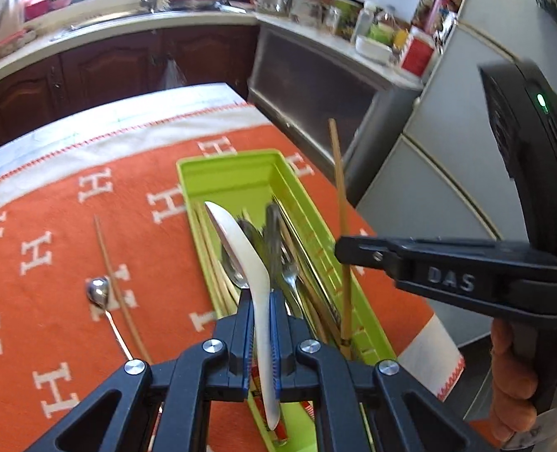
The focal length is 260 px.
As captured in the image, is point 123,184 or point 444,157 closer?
point 123,184

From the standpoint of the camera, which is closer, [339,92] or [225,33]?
[339,92]

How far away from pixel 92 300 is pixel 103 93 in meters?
0.840

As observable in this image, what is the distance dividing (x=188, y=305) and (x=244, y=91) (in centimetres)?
106.4

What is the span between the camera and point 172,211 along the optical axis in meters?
0.263

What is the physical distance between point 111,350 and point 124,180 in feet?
0.666

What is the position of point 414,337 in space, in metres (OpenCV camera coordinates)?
(0.152, 0.122, 0.235)

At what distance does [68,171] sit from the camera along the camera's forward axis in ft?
0.846

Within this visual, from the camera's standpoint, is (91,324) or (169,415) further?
(91,324)

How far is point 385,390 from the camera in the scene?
58 mm

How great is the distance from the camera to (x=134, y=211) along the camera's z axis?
25.1 centimetres

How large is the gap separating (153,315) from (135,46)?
2.870 ft

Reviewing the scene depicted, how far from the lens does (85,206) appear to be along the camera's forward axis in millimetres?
236

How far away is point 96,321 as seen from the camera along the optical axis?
0.173 metres

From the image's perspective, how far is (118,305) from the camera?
0.189 m

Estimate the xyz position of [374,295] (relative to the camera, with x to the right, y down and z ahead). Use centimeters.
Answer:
(10.5, 7.4, 25.7)

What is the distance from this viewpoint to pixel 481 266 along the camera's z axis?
0.211 feet

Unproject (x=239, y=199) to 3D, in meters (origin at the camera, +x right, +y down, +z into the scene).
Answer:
(-0.044, -0.030, 0.293)

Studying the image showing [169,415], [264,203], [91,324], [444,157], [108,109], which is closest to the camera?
[169,415]

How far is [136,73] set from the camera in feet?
2.236

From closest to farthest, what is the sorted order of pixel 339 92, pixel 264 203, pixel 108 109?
pixel 264 203, pixel 108 109, pixel 339 92

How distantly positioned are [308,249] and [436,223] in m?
0.461

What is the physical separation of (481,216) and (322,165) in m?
0.515
